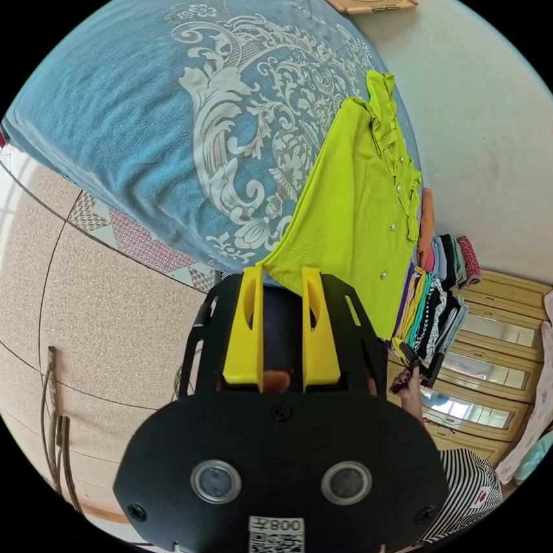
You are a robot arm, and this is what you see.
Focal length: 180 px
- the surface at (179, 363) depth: 930 mm
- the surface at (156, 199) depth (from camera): 169 mm
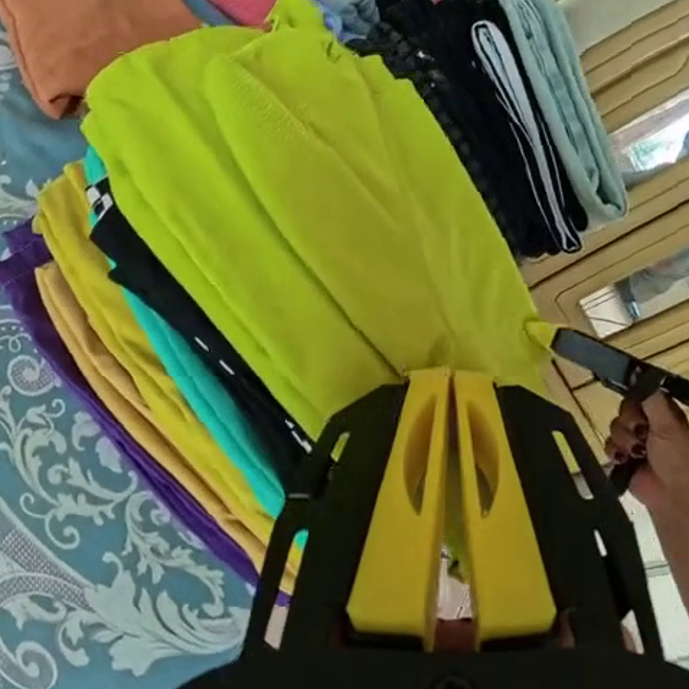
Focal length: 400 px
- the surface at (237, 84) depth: 230 mm
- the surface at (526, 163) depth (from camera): 587 mm
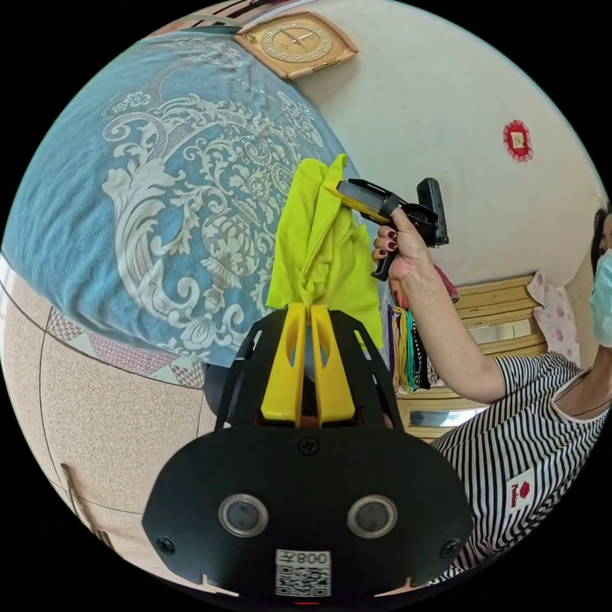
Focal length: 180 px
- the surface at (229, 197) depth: 225 mm
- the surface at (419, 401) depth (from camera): 1926 mm
